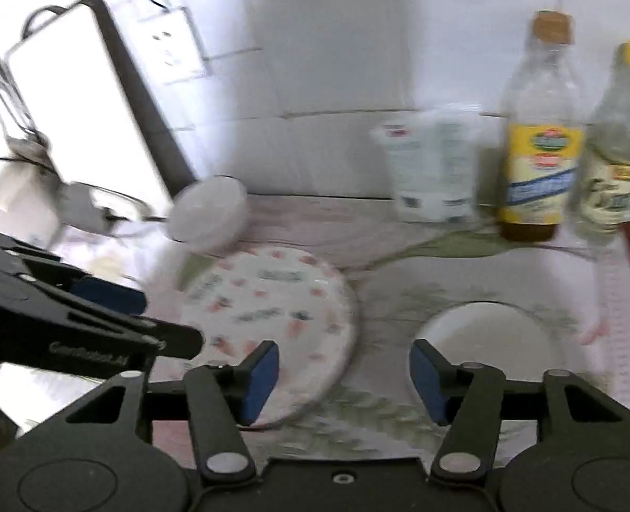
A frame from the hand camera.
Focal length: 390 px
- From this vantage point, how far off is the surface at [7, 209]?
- roughly 53.2 centimeters
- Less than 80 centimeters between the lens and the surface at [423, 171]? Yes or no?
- yes
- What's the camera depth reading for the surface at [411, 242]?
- roughly 44.9 centimeters
